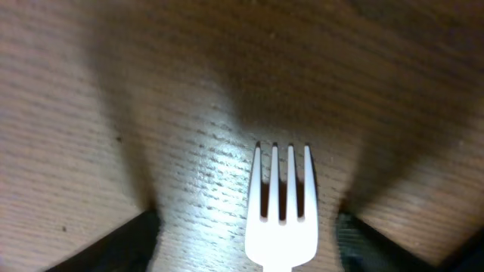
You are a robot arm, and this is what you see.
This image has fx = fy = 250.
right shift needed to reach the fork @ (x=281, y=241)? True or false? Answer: true
